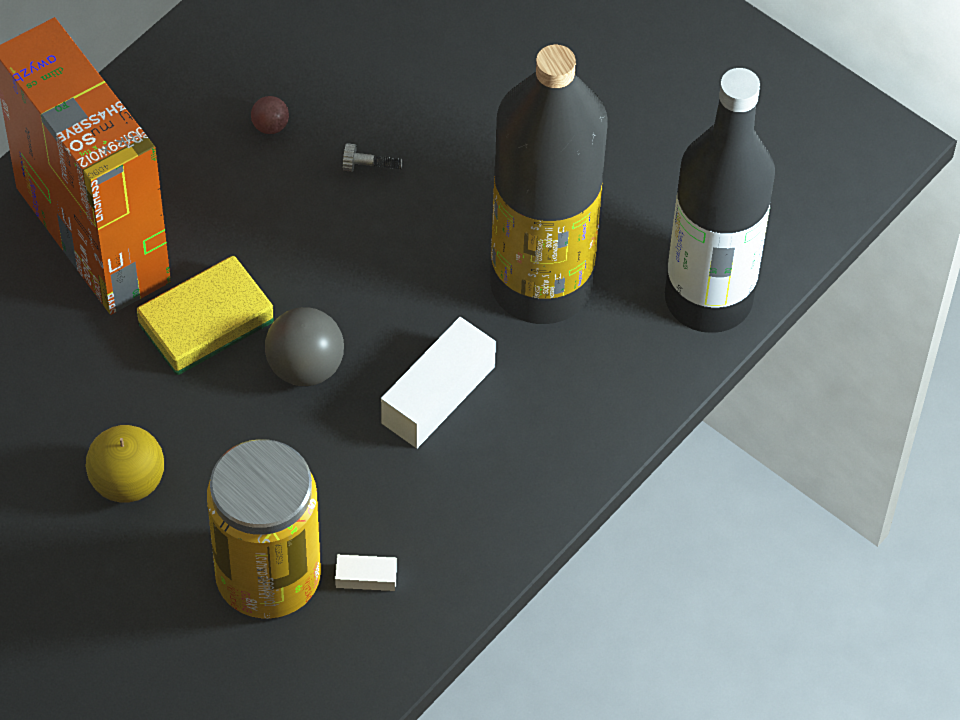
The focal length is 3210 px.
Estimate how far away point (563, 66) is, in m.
2.468
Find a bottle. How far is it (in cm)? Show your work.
Pixel: (721, 214)
Edges: (677, 192), (769, 207)
Size in pixels = sqrt((769 - 677)**2 + (207 - 192)**2) = 93 px
Real size ~ 7.5 cm
Distance from the camera = focal length * real size / size in pixels = 3210 * 7.5 / 93 = 258.9 cm
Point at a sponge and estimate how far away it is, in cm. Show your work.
Pixel: (205, 315)
Edges: (153, 344), (257, 286)
Size in pixels = sqrt((257 - 153)**2 + (344 - 286)**2) = 119 px
Real size ~ 10.1 cm
Distance from the camera = focal length * real size / size in pixels = 3210 * 10.1 / 119 = 272.4 cm
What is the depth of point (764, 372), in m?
3.413
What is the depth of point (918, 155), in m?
2.813
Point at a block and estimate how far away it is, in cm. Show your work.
Pixel: (366, 572)
Edges: (336, 571), (395, 574)
Size in pixels = sqrt((395 - 336)**2 + (574 - 571)**2) = 59 px
Real size ~ 4.7 cm
Distance from the camera = focal length * real size / size in pixels = 3210 * 4.7 / 59 = 255.7 cm
